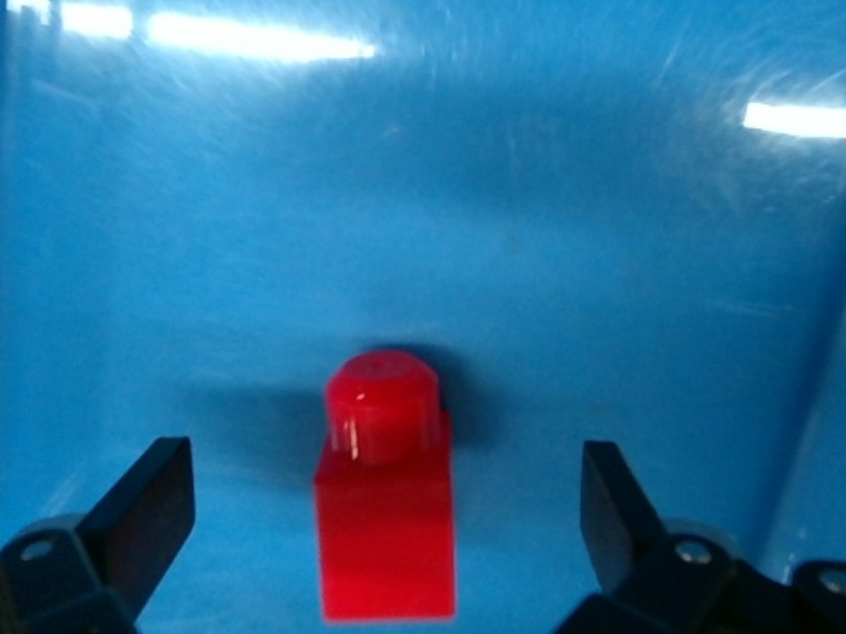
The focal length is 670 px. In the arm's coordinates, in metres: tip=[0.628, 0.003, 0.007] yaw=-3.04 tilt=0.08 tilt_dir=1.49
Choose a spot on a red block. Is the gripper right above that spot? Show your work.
Red block: at (384, 506)
Where the gripper would land: (386, 481)
Error right in the picture ≈ 0.001 m
Error up in the picture ≈ 0.005 m (as if seen from straight overhead; perspective puts the point's pixel below the landing spot)
Picture right, in the arm's axes = (cos(yaw), sin(yaw)) = (cos(-3.04), sin(-3.04)) = (-0.995, -0.101)
Picture up, in the arm's axes = (-sin(yaw), cos(yaw)) = (0.101, -0.995)
Move = error right · picture right + error up · picture up = 0.001 · (-0.995, -0.101) + 0.005 · (0.101, -0.995) = (0.000, -0.005) m
Goal = tip + move = (0.628, 0.003) + (0.000, -0.005) = (0.628, -0.002) m
Length of the move = √(0.000² + (-0.005)²) = 0.005 m
Lined up (within 0.02 m)? 0.005 < 0.02, so yes
